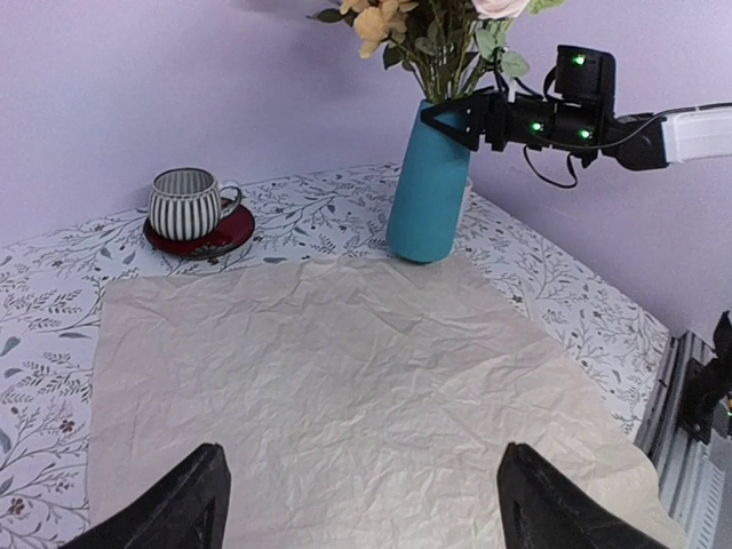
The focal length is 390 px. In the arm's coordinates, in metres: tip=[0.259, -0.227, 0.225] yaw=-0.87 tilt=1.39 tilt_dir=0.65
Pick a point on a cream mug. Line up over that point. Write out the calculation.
Cream mug: pixel (187, 211)
Spot straight below the gripper: below the picture
Gap right in the picture ~ -0.185 m
Gap up in the picture ~ 0.353 m
Picture right, in the arm's axes = (cos(yaw), sin(yaw)) = (cos(-0.87), sin(-0.87)) = (0.645, -0.764)
Picture up, in the arm's axes = (-sin(yaw), cos(yaw)) = (0.764, 0.645)
Move = gap right * picture right + gap up * picture up = -0.185 * (0.645, -0.764) + 0.353 * (0.764, 0.645) = (0.150, 0.369) m
New position = tip + move = (0.259, -0.227) + (0.150, 0.369) = (0.409, 0.142) m
Length of the move = sqrt(0.150**2 + 0.369**2) = 0.398 m
Already lined up (within 0.02 m)? 0.398 >= 0.02, so no
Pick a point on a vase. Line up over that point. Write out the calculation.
Vase: pixel (430, 189)
Spot straight below the gripper: below the picture
Gap right in the picture ~ 0.107 m
Gap up in the picture ~ 0.402 m
Picture right, in the arm's axes = (cos(yaw), sin(yaw)) = (cos(-0.87), sin(-0.87)) = (0.645, -0.764)
Picture up, in the arm's axes = (-sin(yaw), cos(yaw)) = (0.764, 0.645)
Move = gap right * picture right + gap up * picture up = 0.107 * (0.645, -0.764) + 0.402 * (0.764, 0.645) = (0.376, 0.178) m
New position = tip + move = (0.259, -0.227) + (0.376, 0.178) = (0.635, -0.049) m
Length of the move = sqrt(0.376**2 + 0.178**2) = 0.416 m
Already lined up (within 0.02 m)? 0.416 >= 0.02, so no
